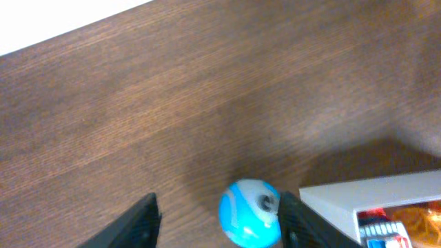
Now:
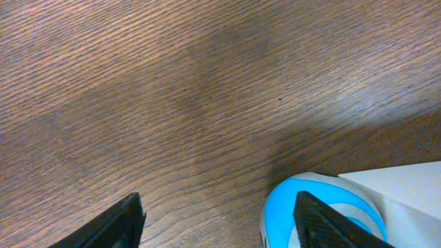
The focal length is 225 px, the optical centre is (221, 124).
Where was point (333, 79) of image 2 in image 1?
[301, 127]
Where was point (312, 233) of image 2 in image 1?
on the gripper
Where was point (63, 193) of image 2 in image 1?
[141, 189]
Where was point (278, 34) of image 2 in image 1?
[268, 101]
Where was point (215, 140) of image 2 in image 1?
[231, 161]
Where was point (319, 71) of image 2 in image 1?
[293, 123]
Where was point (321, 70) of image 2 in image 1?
[294, 122]
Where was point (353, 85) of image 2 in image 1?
[313, 131]
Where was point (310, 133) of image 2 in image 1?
[288, 159]
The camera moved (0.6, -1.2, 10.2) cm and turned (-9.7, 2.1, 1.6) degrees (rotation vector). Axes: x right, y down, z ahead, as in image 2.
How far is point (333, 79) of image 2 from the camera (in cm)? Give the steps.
Match in image 1: (301, 127)
Lens distortion: small
With the camera's turn undone = (301, 127) rotated by (9.7, -2.1, -1.6) degrees = (292, 87)
Disparity in x = 292 - 333 = -41 px
Pixels from centre = 292 - 221 = 71 px
Depth = (focal length × move right - pixels from centre × move ahead) / disparity = (225 × 0.6 - 71 × 10.2) / (-41) = (135 - 724.2) / (-41) = -589.2 / (-41) = 14.4 cm
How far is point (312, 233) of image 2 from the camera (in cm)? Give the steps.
Match in image 1: it moves with the camera, so can't triangulate
Depth by eye ≈ 7.8 cm
